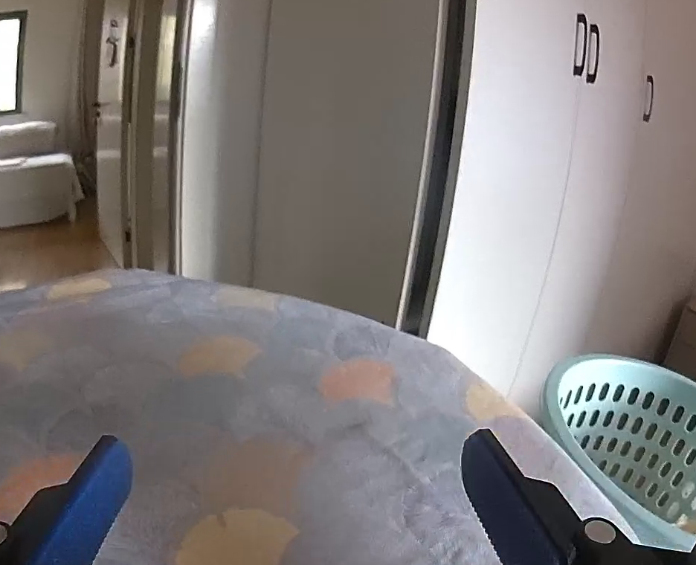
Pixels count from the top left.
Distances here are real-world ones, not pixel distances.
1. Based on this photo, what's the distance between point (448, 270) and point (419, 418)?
398 millimeters
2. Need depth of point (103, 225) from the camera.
2712 millimeters
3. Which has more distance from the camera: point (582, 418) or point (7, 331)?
Point (582, 418)
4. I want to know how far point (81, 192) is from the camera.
3205 millimeters
